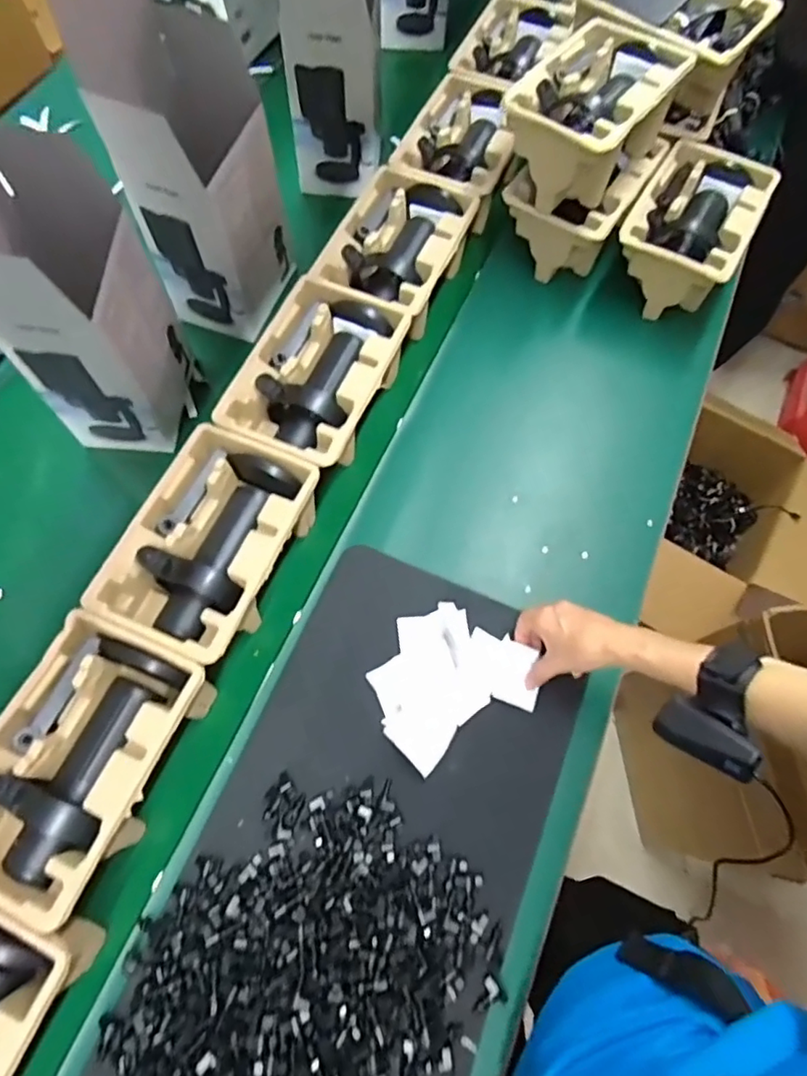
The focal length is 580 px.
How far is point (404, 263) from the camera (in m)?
0.73
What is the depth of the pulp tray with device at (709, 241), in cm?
79.2
